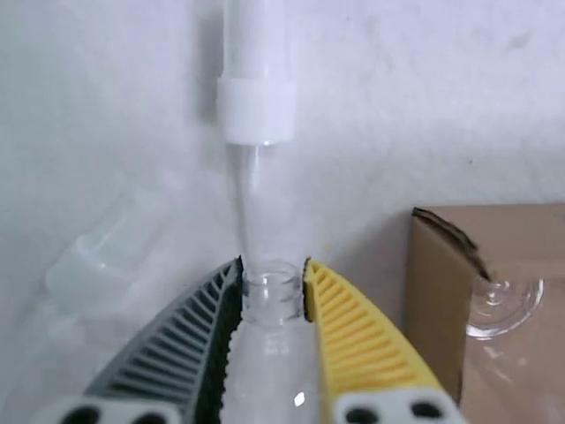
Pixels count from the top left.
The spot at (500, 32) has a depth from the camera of 5in.
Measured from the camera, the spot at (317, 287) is 5in away.
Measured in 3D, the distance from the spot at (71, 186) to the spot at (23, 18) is 2in.
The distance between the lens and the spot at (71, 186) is 5in.
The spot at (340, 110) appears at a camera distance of 5in.
